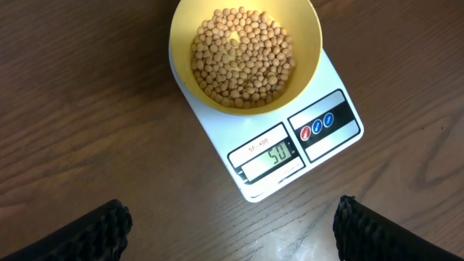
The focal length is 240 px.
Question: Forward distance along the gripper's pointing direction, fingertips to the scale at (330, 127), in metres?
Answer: Something like 0.157 m.

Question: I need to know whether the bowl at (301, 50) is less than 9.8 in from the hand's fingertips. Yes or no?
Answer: Yes

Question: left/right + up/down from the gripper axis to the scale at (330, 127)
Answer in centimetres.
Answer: Move the gripper 10.3 cm right and 3.5 cm down.

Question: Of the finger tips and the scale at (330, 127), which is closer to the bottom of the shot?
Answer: The finger tips are closer to the bottom edge than the scale at (330, 127).

